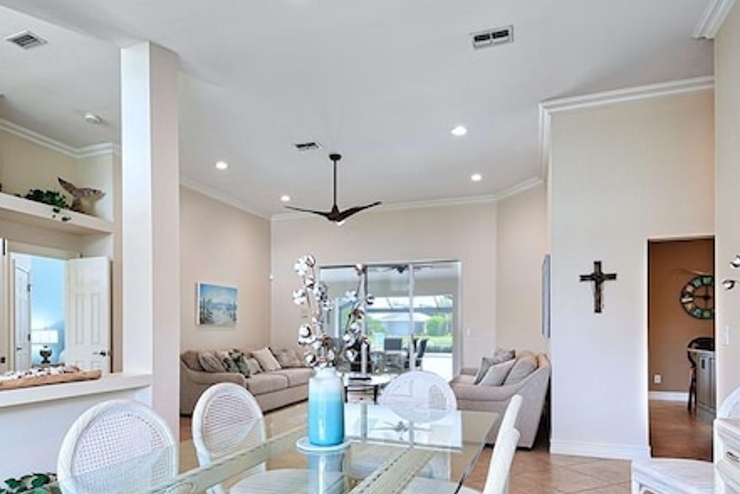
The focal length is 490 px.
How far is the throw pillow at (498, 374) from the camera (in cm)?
491.4
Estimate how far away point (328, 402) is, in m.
1.97
